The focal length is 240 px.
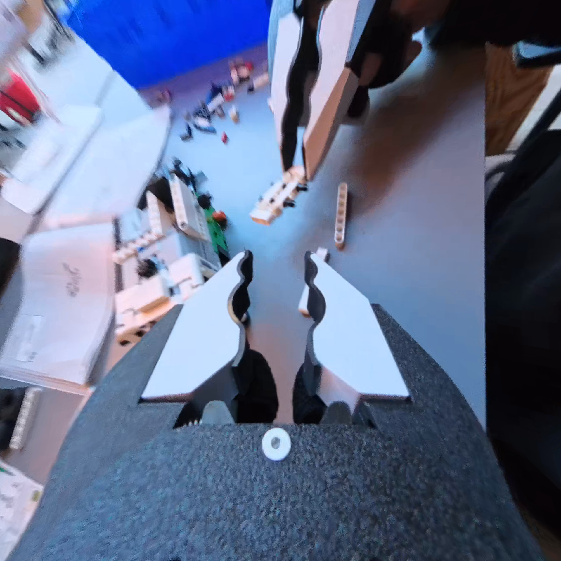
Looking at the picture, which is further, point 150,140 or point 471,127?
point 150,140

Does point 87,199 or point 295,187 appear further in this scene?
point 87,199

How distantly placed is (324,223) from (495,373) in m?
0.19

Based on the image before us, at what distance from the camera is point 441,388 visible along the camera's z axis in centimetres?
6.5

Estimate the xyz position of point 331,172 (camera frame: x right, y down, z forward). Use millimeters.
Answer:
(47, -101, 220)

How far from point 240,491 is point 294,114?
21.5cm

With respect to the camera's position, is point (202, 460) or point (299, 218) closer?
point (202, 460)

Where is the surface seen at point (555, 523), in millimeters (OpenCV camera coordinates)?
(209, 185, 179)

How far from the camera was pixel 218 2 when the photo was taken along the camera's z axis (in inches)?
11.25

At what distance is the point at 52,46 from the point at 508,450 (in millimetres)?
5733

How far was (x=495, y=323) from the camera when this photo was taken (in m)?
0.20

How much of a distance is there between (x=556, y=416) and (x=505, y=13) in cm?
29.5

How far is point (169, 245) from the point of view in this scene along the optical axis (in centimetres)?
17.1

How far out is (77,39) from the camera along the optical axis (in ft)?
10.42

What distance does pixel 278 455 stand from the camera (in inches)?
2.05

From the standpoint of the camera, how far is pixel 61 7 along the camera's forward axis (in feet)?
10.82

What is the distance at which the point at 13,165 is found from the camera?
2474 mm

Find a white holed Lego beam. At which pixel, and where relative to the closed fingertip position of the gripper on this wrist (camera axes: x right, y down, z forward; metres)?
(341, 216), offset (0.050, -0.038, 0.042)
